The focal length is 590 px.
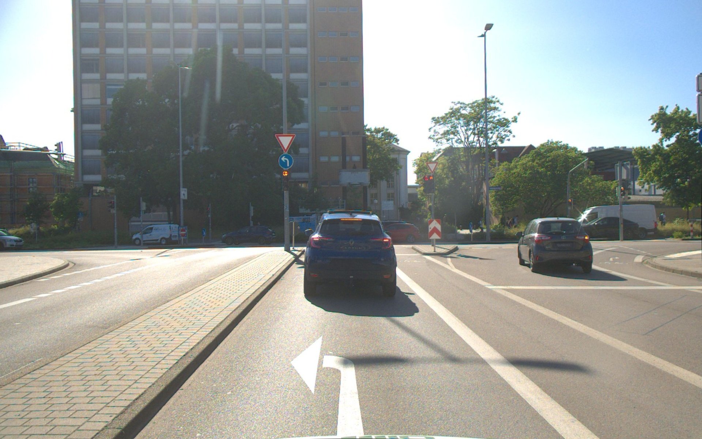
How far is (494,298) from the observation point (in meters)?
11.3

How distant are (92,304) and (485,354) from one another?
738cm

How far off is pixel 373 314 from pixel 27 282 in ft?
35.7

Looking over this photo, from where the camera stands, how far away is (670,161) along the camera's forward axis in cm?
5859

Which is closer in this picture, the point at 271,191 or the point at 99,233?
the point at 271,191

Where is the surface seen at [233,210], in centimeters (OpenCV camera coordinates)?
(-1401, -53, 6699)

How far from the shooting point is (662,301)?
10947mm

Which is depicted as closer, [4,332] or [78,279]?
[4,332]

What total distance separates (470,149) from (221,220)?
34.8 m

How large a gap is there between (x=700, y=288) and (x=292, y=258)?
456 inches

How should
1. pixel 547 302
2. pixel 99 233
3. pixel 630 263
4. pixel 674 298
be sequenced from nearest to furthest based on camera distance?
pixel 547 302
pixel 674 298
pixel 630 263
pixel 99 233

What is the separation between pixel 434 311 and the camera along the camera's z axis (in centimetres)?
974

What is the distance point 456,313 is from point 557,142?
5259 cm

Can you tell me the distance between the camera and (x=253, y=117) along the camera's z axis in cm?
6177

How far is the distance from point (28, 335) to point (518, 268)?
13.7m

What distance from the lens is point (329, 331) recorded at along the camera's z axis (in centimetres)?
798

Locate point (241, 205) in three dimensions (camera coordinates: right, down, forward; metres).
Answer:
(-12.05, -1.10, 61.84)

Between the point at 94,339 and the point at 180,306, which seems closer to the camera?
the point at 94,339

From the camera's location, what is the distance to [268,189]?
62861 millimetres

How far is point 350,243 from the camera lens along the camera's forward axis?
1081 centimetres

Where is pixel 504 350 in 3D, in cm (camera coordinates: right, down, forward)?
(173, 150, 692)

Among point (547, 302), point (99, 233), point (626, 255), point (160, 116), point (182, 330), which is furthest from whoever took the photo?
point (99, 233)

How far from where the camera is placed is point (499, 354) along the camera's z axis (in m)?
6.80
